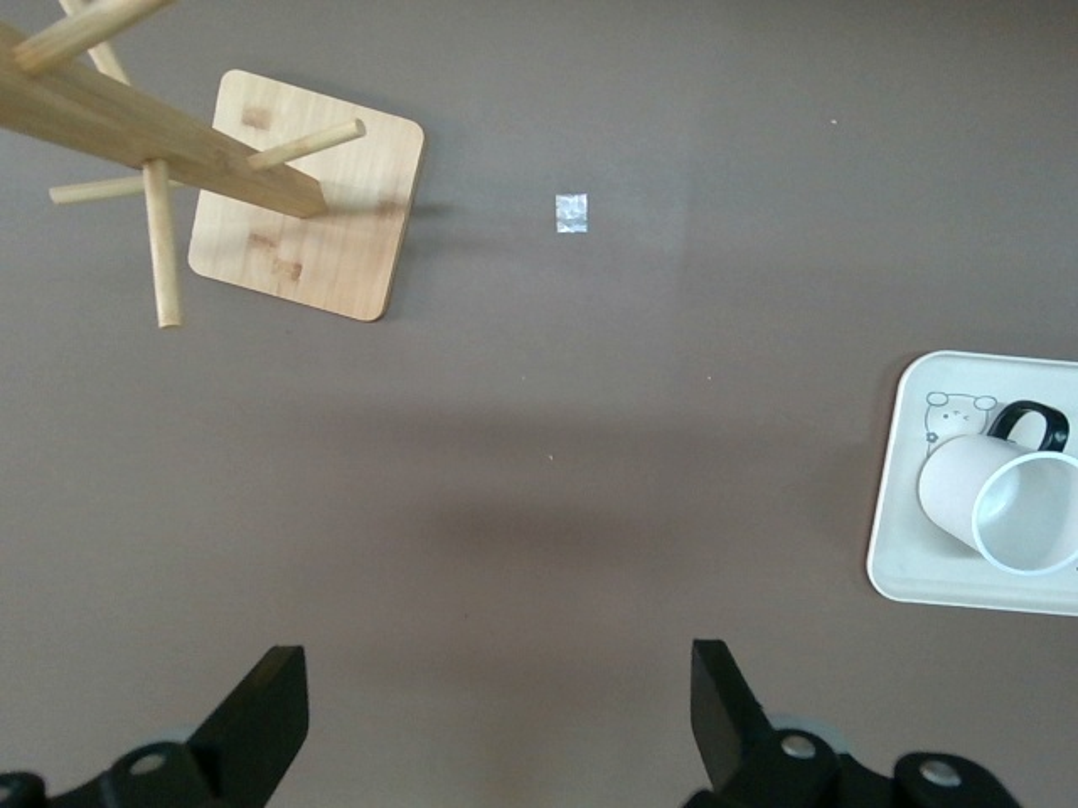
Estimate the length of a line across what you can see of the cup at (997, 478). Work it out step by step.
Physical span ≈ 12.4 cm
Edges: (997, 416), (997, 568)
Span in pixels = 568 − 416 = 152 px
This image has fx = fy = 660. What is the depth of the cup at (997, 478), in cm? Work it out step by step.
Depth = focal length × physical span / span in pixels = 660 × 12.4 / 152 = 53.8 cm
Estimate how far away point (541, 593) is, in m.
0.575
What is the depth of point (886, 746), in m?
0.597
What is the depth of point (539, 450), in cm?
55.2
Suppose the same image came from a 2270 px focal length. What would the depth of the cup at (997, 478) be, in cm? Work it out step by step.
Depth = focal length × physical span / span in pixels = 2270 × 12.4 / 152 = 185.2 cm
